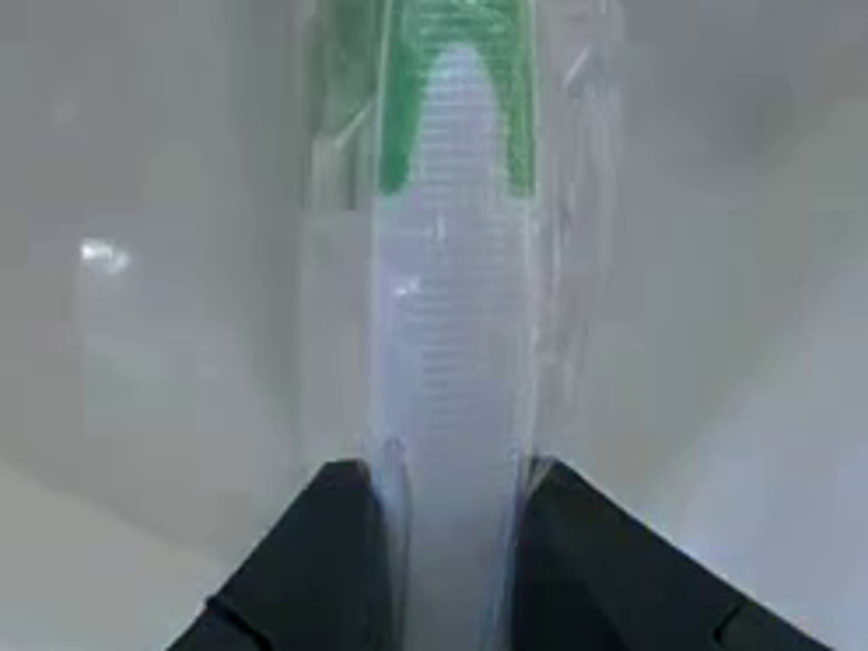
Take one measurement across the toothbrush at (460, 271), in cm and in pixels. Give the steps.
Physical size ≈ 1.4 cm
Edge pixels: (376, 271), (533, 271)
Apparent size = 533 − 376 = 157 px
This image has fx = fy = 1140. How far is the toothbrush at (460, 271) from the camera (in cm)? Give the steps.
Depth = focal length × physical size / apparent size = 1140 × 1.4 / 157 = 10.2 cm
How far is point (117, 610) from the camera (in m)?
0.18
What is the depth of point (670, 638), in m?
0.07
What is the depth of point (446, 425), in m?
0.10
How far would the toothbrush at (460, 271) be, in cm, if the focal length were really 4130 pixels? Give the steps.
Depth = focal length × physical size / apparent size = 4130 × 1.4 / 157 = 36.8 cm
